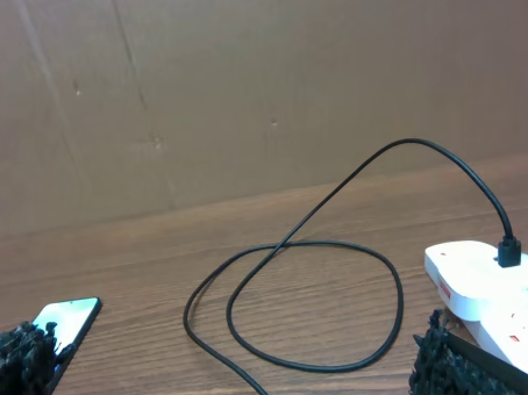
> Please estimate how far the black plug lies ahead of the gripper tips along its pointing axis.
approx. 16.6 centimeters
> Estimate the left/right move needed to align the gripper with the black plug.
right by 19.7 centimeters
